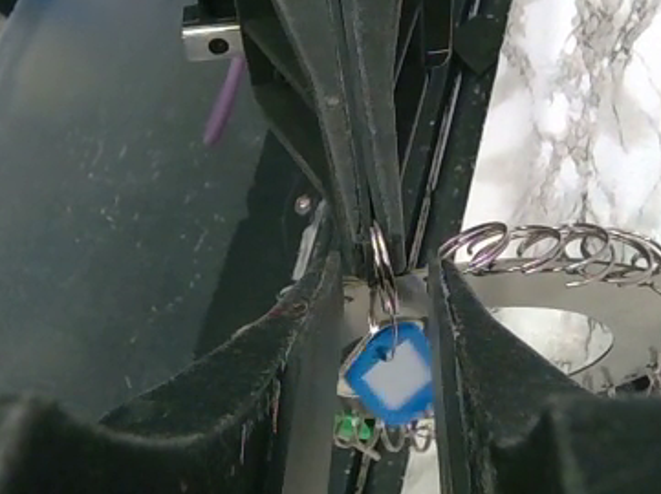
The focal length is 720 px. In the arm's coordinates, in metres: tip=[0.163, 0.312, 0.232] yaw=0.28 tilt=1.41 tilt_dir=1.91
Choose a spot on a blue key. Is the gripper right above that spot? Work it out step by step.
Blue key: pixel (387, 375)
Spot straight below the gripper: (424, 307)
Error right in the image ≈ -0.012 m
Error up in the image ≈ -0.012 m
Image right, in the arm's axes = (cos(yaw), sin(yaw)) = (cos(0.28), sin(0.28)) = (0.961, 0.276)
Image up, in the arm's axes = (-sin(yaw), cos(yaw)) = (-0.276, 0.961)
Move = error right × image right + error up × image up = -0.012 × (0.961, 0.276) + (-0.012) × (-0.276, 0.961) = (-0.008, -0.015) m
New position = tip + move = (0.163, 0.312) + (-0.008, -0.015) = (0.155, 0.297) m
Distance to move = √((-0.008)² + (-0.015)²) = 0.017 m
Lined up (within 0.02 m)? 0.017 < 0.02, so yes
